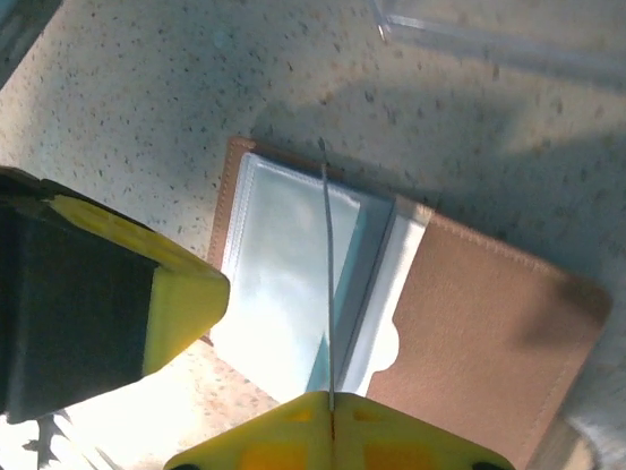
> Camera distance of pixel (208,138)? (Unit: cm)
21.3 cm
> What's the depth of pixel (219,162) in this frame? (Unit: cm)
21.2 cm
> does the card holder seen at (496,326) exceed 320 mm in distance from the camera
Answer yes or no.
No
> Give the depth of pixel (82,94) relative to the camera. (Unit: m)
0.266 m
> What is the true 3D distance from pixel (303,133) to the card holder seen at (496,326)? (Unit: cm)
10.5 cm
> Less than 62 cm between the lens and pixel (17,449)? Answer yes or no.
Yes
